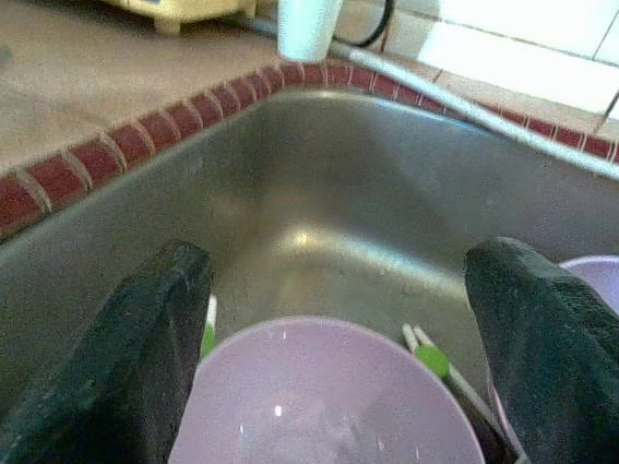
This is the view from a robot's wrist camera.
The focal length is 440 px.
sensor-to-pixel <277, 391> distance ... 22.9 cm
camera depth of pixel <294, 129> ... 32.6 cm
pixel <508, 314> compared to pixel <586, 97>, nearer ... pixel <508, 314>
